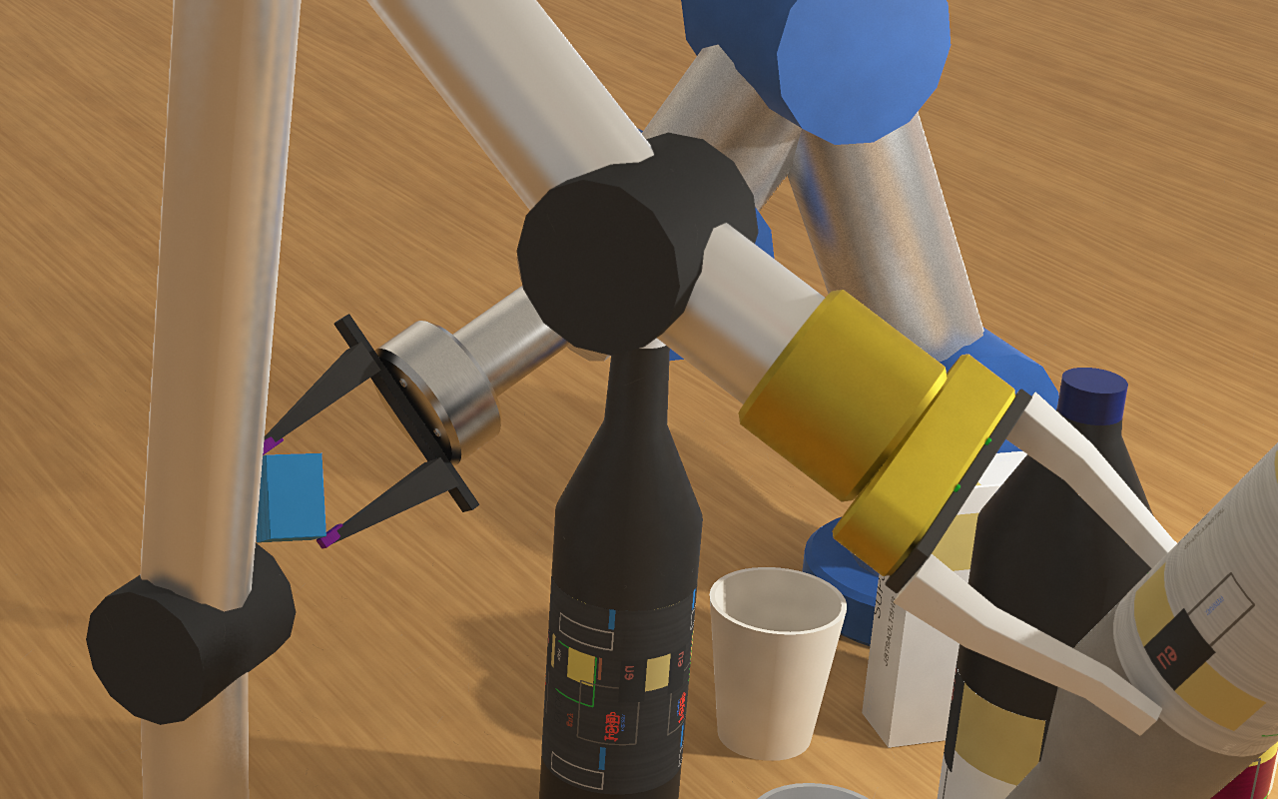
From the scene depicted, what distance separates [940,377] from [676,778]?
0.43 meters

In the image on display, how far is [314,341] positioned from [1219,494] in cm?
72.2

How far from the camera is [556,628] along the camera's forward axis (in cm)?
114.1

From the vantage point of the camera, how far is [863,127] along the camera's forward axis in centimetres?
121.9

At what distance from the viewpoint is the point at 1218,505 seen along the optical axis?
78.5 centimetres

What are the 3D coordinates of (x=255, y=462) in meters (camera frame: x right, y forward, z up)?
(-0.174, 0.999, -0.029)

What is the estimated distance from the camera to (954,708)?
107.7 centimetres

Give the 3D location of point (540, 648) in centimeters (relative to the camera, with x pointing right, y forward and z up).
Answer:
(-6.1, 136.9, -15.5)

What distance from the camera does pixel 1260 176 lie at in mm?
2387

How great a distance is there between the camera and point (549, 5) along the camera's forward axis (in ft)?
9.43

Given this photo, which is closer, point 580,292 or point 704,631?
point 580,292

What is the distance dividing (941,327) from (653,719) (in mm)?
323

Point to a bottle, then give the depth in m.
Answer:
(622, 600), 1.111 m

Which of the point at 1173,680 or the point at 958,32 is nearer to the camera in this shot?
the point at 1173,680

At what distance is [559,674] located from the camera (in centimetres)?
114.6

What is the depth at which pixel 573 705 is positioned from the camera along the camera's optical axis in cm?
114.5

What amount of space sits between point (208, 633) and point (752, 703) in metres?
0.36

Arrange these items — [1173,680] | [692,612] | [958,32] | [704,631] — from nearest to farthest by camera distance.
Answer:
1. [1173,680]
2. [692,612]
3. [704,631]
4. [958,32]
